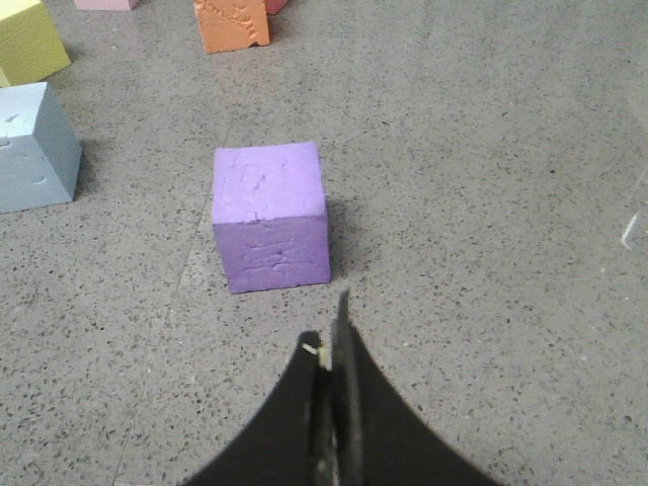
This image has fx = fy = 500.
Question: If you tore the picture into two strips with a vertical tear separating the purple cube located at (268, 210) from the blue block located at (38, 144), which strip would the blue block located at (38, 144) be on, the right or left strip?
Answer: Left

Question: False or true: from the camera, it is false that the purple cube located at (268, 210) is right of the blue block located at (38, 144)?
Answer: False

